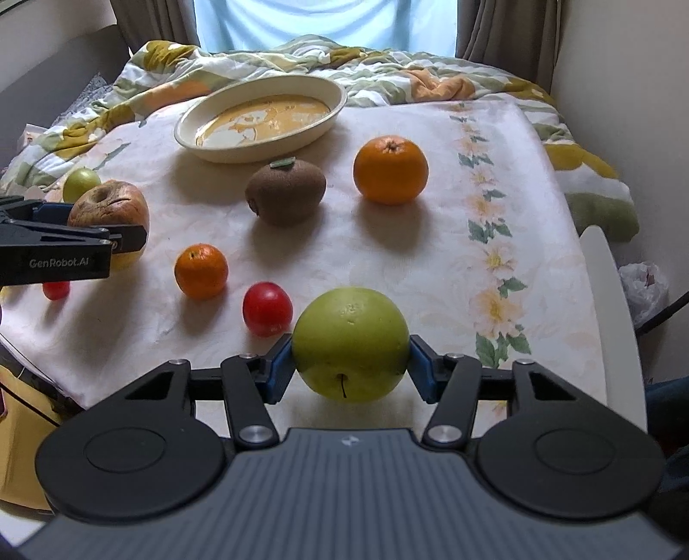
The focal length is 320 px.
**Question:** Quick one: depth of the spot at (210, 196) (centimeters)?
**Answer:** 26.6 cm

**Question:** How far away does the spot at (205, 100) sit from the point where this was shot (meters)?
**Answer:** 0.340 m

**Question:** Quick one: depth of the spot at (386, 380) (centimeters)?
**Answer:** 11.9 cm

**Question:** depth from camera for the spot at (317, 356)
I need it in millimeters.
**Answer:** 117 mm

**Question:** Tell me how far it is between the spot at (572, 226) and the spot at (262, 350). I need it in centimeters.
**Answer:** 24.7 cm

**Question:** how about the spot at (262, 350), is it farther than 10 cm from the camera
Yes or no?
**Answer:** yes

